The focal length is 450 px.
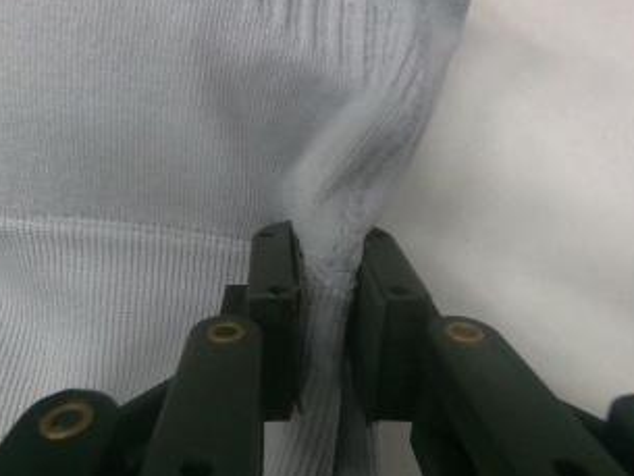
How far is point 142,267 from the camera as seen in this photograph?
106mm

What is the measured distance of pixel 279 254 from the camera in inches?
3.48

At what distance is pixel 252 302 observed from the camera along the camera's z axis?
7.4 centimetres

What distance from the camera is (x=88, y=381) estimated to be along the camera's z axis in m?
0.101

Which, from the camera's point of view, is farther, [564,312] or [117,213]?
[564,312]

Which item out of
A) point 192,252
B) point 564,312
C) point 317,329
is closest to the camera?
point 317,329

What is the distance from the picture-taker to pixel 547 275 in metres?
0.132

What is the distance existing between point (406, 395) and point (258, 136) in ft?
0.217

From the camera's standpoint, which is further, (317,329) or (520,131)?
(520,131)

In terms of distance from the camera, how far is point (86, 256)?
0.105m

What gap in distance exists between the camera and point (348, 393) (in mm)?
88

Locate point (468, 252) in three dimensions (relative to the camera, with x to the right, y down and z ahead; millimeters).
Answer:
(43, 4, 136)

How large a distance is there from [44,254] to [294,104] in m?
0.071

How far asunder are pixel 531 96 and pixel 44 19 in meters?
0.143

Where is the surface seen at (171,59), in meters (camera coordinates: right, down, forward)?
(-0.035, -0.043, 0.106)

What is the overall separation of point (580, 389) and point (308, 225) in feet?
0.280

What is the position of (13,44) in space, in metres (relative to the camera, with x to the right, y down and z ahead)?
(-0.075, -0.048, 0.104)

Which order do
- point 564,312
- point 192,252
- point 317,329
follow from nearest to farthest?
point 317,329 < point 192,252 < point 564,312

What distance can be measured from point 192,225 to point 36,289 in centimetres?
4.4

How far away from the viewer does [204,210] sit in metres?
0.109

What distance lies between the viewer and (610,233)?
136 millimetres

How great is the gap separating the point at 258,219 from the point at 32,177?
0.189 feet

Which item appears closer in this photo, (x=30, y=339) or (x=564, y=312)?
(x=30, y=339)
